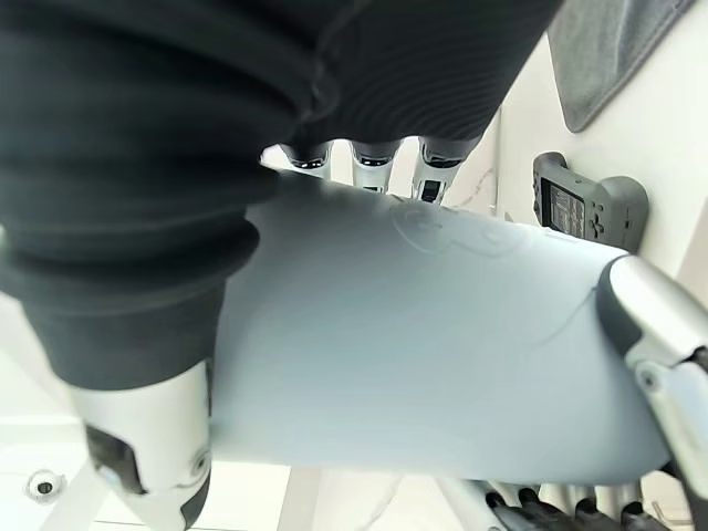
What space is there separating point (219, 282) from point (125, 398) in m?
0.028

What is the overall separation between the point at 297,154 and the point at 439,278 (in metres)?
0.064

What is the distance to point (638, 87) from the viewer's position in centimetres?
26.4

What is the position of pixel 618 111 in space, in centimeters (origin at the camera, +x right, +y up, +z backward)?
(23.5, 14.8, -29.4)

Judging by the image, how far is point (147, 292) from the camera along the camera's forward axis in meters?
0.053

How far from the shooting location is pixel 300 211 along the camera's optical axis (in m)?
0.092

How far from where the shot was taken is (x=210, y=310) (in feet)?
0.216

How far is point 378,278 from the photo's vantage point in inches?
3.56

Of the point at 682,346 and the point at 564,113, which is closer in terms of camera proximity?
the point at 682,346

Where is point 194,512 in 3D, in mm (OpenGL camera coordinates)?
(-38, -59, -91)

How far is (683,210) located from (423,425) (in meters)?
0.267

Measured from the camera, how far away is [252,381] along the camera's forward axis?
0.086 meters

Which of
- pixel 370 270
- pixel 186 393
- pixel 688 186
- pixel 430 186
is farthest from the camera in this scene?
pixel 688 186

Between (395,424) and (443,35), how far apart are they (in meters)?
0.088

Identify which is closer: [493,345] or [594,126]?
[493,345]

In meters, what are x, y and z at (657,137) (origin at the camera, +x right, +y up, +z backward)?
(0.230, 0.107, -0.251)

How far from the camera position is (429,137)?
0.102m

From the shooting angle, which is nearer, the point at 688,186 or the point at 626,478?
the point at 626,478

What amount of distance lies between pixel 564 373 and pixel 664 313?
1.06 inches

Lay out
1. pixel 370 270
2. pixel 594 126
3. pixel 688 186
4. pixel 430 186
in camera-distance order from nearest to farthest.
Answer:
pixel 370 270, pixel 430 186, pixel 688 186, pixel 594 126

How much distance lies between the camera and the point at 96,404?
6.4 centimetres

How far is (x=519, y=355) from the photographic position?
9.5 centimetres

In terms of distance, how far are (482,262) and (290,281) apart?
0.176 feet
